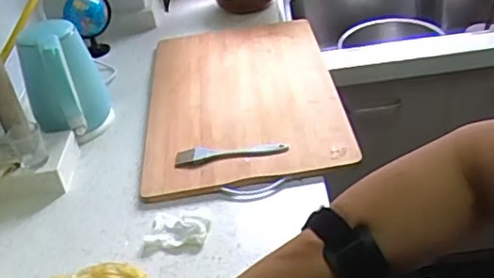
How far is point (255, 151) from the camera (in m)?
1.029
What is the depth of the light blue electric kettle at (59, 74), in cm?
112.9
